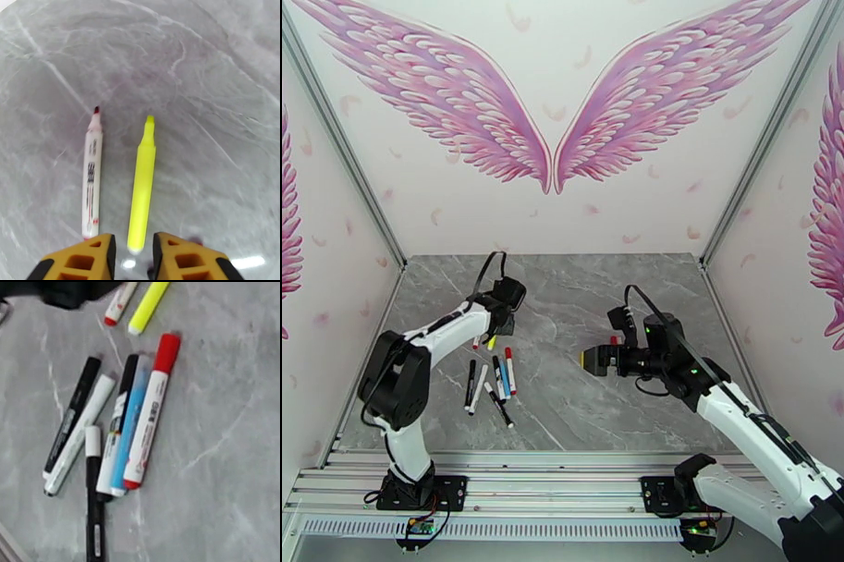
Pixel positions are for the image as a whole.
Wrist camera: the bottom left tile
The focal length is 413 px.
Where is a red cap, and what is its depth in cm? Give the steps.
Location: (166, 354)
Endpoints: (162, 372), (173, 333)
Span in the image = √((173 - 162)² + (372 - 333)²) = 41 px
Real span ≈ 3.8 cm
Depth = focal length × real span / span in the image = 413 × 3.8 / 41 = 38.3 cm
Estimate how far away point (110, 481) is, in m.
0.37
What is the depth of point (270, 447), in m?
0.29
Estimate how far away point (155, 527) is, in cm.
34.2
